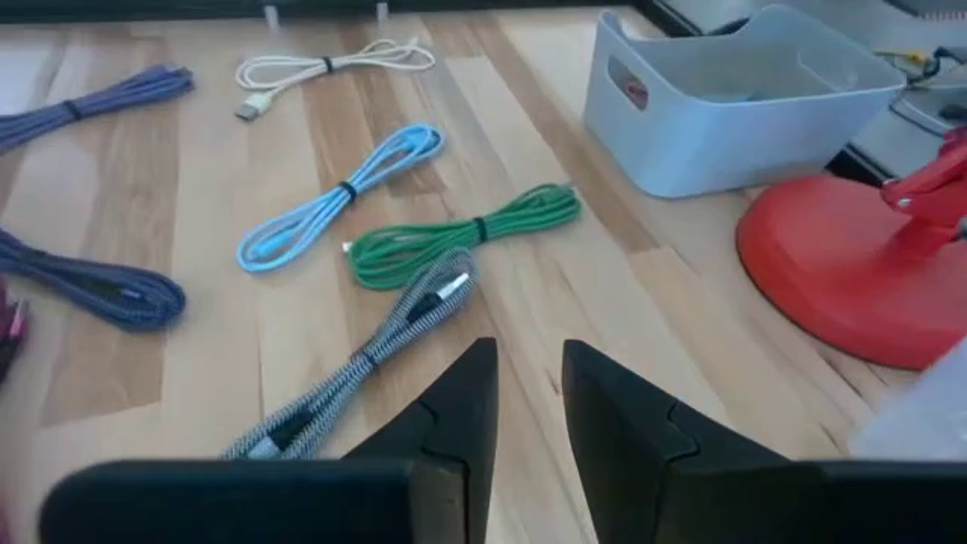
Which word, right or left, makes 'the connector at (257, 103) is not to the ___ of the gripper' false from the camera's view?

left

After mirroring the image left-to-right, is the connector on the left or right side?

right

